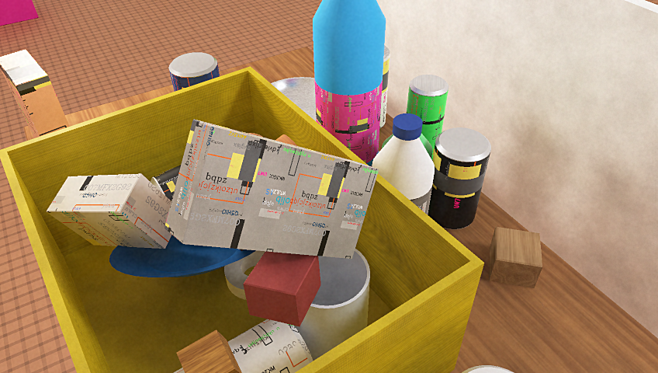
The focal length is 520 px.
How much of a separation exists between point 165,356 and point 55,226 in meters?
0.218

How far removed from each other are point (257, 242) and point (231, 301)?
0.212 metres

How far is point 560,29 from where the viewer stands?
0.726m

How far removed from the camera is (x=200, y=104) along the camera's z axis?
652mm

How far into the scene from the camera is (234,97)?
67.6 centimetres

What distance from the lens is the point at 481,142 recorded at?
62.4 cm

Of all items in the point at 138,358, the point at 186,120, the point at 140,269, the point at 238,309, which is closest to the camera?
the point at 140,269

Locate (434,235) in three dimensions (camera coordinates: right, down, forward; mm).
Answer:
(93, 43, 457)

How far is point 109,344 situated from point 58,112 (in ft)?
0.969

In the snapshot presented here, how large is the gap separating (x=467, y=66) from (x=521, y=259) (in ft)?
1.433

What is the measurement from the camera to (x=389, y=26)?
108.0 centimetres

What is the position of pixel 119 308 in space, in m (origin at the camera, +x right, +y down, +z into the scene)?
(-0.240, 0.139, 0.599)

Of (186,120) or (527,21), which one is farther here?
(527,21)

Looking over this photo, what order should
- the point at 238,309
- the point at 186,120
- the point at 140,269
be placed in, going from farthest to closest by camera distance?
the point at 186,120 > the point at 238,309 > the point at 140,269

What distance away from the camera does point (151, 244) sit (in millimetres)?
521

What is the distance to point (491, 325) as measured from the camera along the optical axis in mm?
578

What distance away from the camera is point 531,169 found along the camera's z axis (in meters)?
0.870

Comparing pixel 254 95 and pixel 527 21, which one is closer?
pixel 254 95

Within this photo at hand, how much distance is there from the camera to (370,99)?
0.661 meters

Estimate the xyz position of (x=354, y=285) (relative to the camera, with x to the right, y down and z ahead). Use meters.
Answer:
(0.027, 0.106, 0.562)

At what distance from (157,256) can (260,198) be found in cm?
19.3

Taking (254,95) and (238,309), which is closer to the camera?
(238,309)

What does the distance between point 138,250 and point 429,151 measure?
14.21 inches
